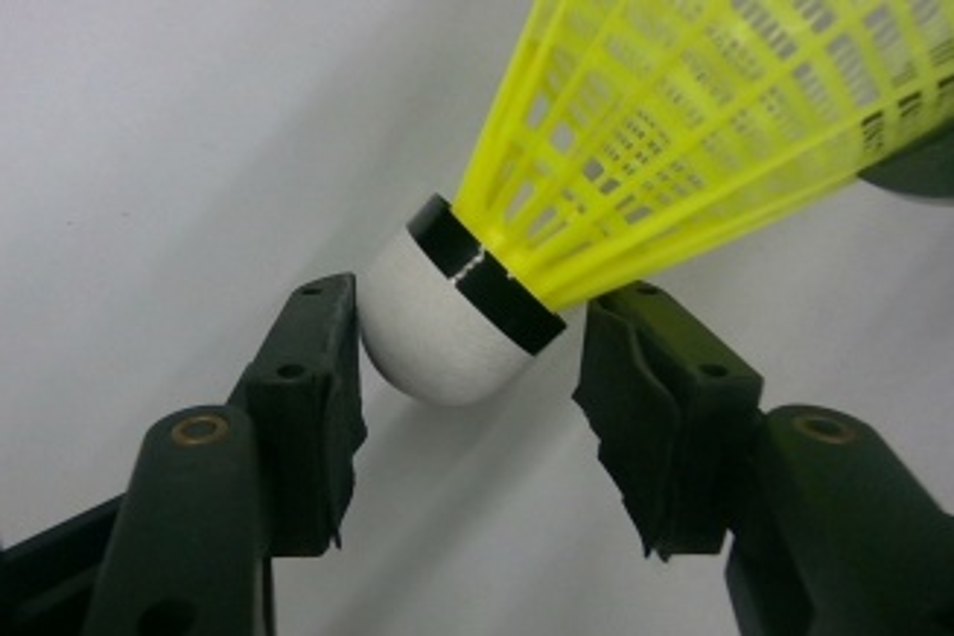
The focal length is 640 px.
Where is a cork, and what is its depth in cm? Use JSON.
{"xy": [430, 342], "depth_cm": 8.1}
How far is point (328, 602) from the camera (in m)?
0.136
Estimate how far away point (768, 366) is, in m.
0.139
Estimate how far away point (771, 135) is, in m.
0.072
